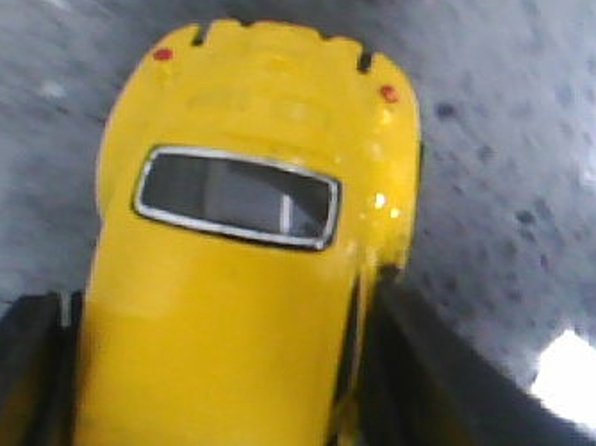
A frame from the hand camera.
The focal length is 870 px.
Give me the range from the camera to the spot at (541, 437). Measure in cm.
From where the picture was taken, the spot at (541, 437) is about 8.2 centimetres away.
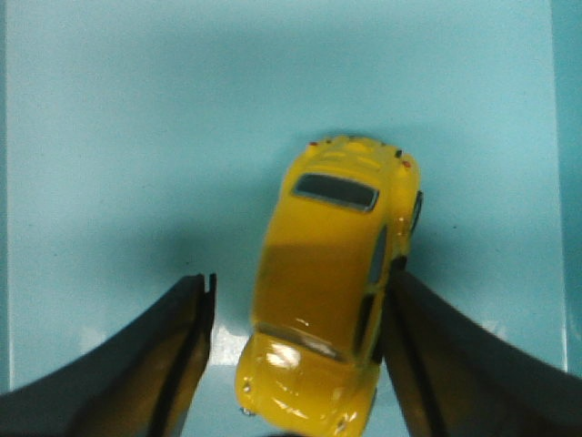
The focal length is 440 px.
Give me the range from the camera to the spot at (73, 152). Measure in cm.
From where the picture was taken, the spot at (73, 152) is about 18.4 centimetres away.
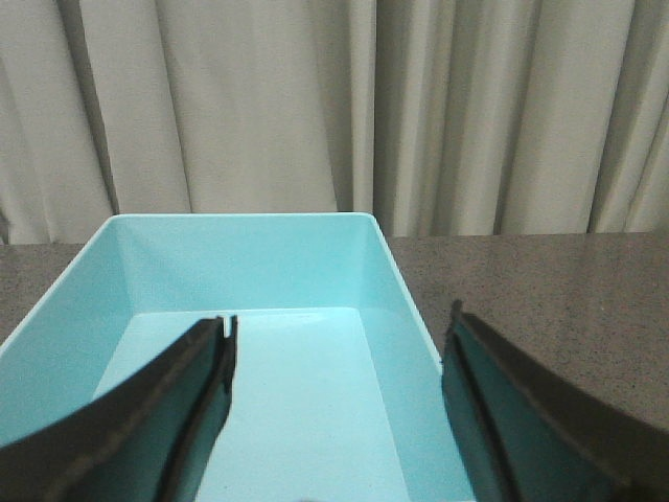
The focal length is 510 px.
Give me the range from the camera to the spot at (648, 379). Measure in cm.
From where the picture was taken, the spot at (648, 379) is about 43.0 centimetres away.
